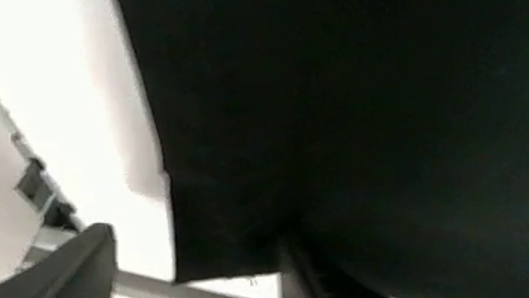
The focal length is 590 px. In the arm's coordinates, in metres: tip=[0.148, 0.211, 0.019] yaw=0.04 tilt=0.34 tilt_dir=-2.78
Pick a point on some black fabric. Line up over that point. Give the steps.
Black fabric: pixel (417, 23)
Spot straight below the gripper: (203, 218)
Gap right in the picture ≈ 0.035 m
Gap up in the picture ≈ 0.070 m
Picture right, in the arm's axes = (cos(yaw), sin(yaw)) = (cos(0.04), sin(0.04)) = (0.999, 0.040)
Picture up, in the arm's axes = (-sin(yaw), cos(yaw)) = (-0.040, 0.999)
Move = gap right × picture right + gap up × picture up = 0.035 × (0.999, 0.040) + 0.070 × (-0.040, 0.999) = (0.032, 0.071) m
New position = tip + move = (0.148, 0.211) + (0.032, 0.071) = (0.180, 0.282) m
Length of the move = √(0.032² + 0.071²) = 0.078 m
Already lined up (within 0.02 m)? 0.078 ≥ 0.02, so no
